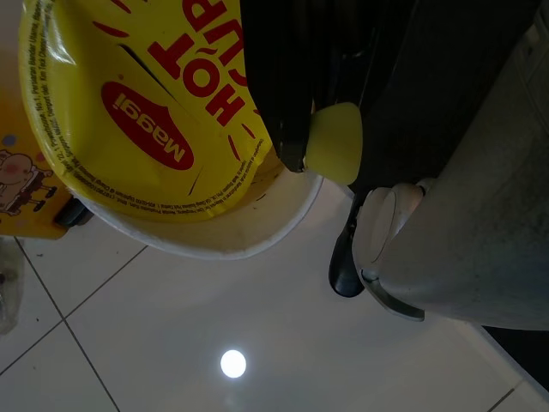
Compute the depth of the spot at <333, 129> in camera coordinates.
78 millimetres
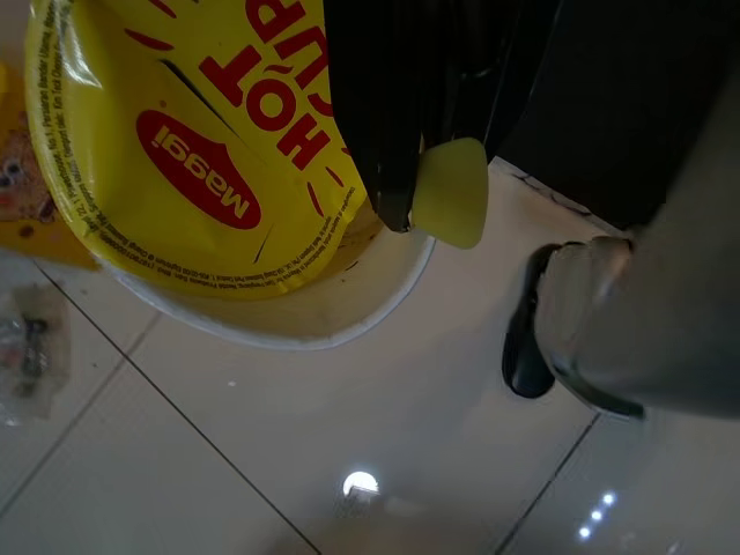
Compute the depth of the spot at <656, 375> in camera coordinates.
224 millimetres
